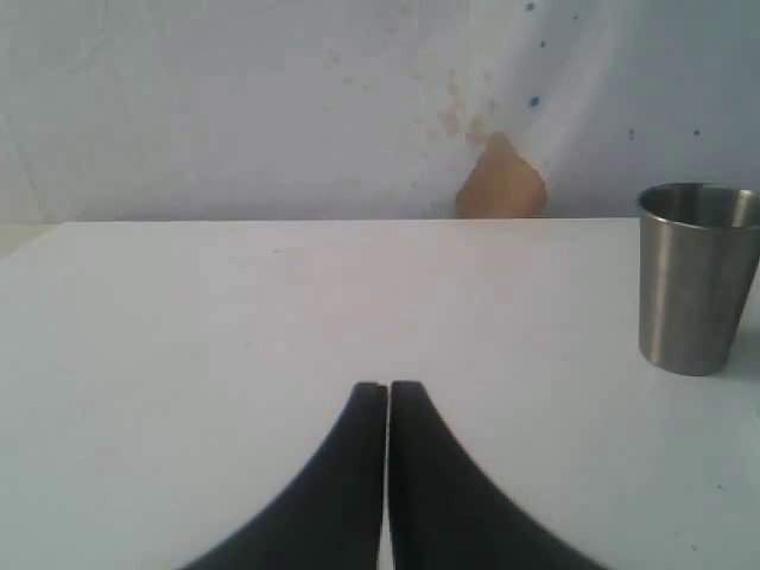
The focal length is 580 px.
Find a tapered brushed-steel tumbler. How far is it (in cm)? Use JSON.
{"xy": [701, 228], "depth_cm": 37.0}
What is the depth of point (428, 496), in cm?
7.5
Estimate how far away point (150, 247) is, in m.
0.695
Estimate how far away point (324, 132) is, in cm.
72.5
